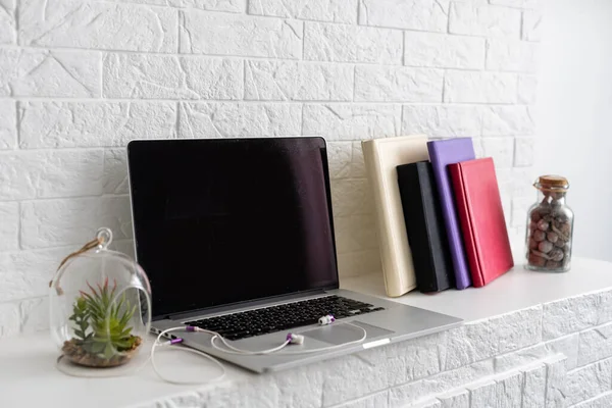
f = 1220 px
(1) How far is the laptop keyboard from where the picture was taken? Measure in metres.
Solution: Approx. 1.61 meters.
(2) How far is the black book at (425,226) from where the picture was taken? Measure in metres.
Solution: Approx. 1.77 meters.
(3) How far is the purple book at (448,198) from where the picture was taken? Measure in metres.
Solution: Approx. 1.81 meters.
